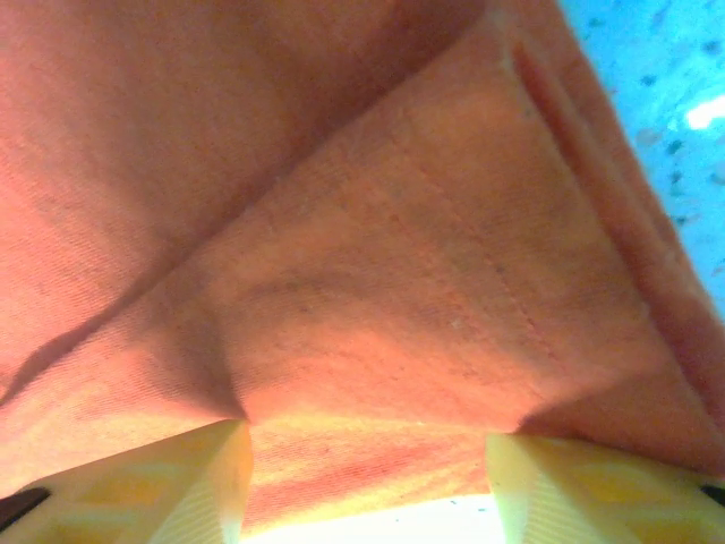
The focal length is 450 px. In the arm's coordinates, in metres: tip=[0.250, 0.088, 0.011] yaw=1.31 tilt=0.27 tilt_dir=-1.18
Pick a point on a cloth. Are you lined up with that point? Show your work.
Cloth: pixel (364, 227)
Going straight down, the gripper lands at: (374, 427)
Gap right in the picture ~ -0.001 m
Gap up in the picture ~ 0.048 m
Picture right, in the arm's axes = (cos(yaw), sin(yaw)) = (cos(1.31), sin(1.31)) = (0.258, 0.966)
Picture up, in the arm's axes = (-sin(yaw), cos(yaw)) = (-0.966, 0.258)
Move = gap right * picture right + gap up * picture up = -0.001 * (0.258, 0.966) + 0.048 * (-0.966, 0.258) = (-0.047, 0.011) m
Target = tip + move = (0.250, 0.088) + (-0.047, 0.011) = (0.203, 0.099) m
Length of the move = sqrt((-0.047)**2 + 0.011**2) = 0.048 m
Lined up (within 0.02 m)? 0.048 >= 0.02, so no
